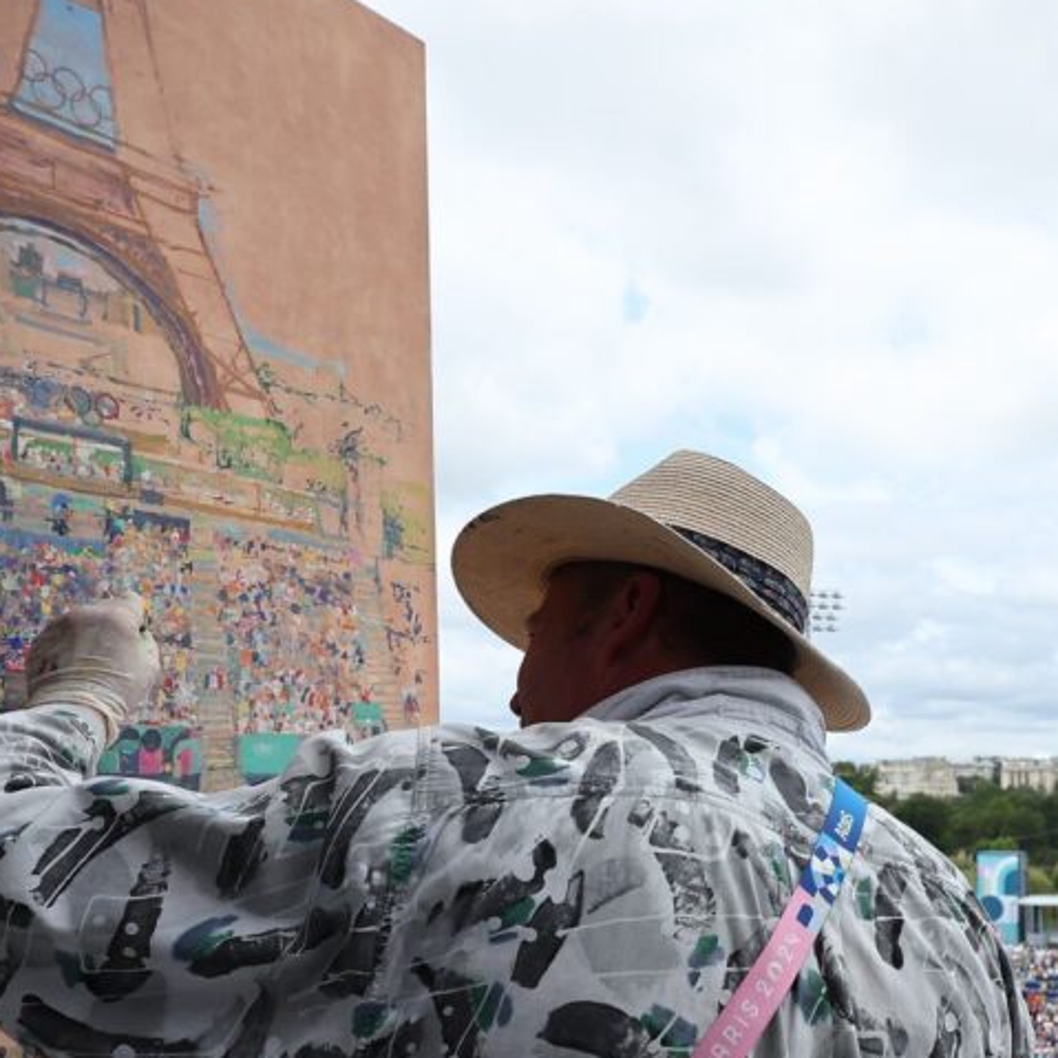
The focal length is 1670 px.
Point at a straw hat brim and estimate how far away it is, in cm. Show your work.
Location: (628, 537)
Endpoints: (469, 526), (866, 696)
Span in pixels = √((866 - 469)² + (696 - 526)²) = 432 px
Actual span ≈ 36.2 cm
Depth = focal length × actual span / span in pixels = 1670 × 36.2 / 432 = 139.9 cm
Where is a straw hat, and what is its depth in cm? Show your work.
Location: (663, 537)
Endpoints: (471, 522), (811, 586)
Span in pixels = √((811 - 471)² + (586 - 522)²) = 346 px
Actual span ≈ 27.8 cm
Depth = focal length × actual span / span in pixels = 1670 × 27.8 / 346 = 134.2 cm
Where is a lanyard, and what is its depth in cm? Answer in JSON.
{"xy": [745, 1006], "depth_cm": 102.4}
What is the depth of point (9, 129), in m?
1.642
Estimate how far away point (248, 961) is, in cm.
101.3
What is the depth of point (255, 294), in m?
1.901
